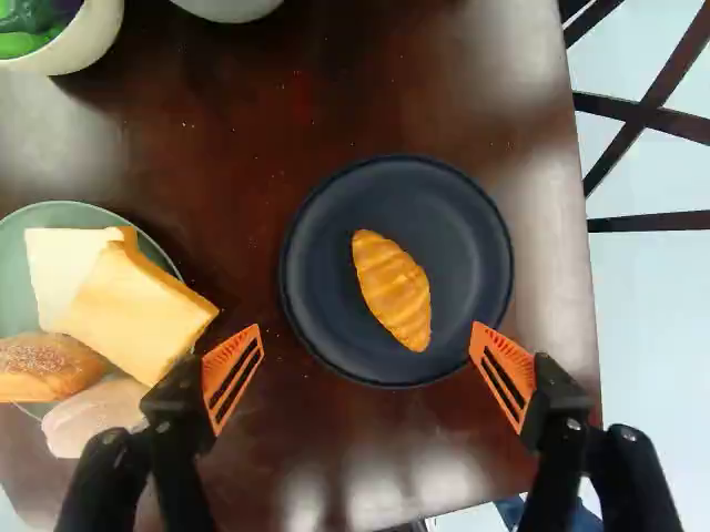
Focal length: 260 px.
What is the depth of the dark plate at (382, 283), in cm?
28.6
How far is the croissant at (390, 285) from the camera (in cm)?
27.7
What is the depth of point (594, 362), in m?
0.34
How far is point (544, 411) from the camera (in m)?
0.11
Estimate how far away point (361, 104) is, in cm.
28.1
